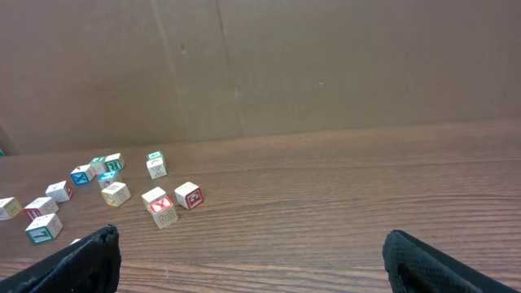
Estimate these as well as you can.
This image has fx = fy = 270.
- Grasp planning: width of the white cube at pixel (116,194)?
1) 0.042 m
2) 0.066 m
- 1
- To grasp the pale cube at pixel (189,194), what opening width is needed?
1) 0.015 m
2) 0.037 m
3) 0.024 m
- 2
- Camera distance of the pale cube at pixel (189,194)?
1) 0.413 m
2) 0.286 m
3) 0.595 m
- 1
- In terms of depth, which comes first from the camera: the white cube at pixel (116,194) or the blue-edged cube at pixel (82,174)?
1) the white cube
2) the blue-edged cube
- 1
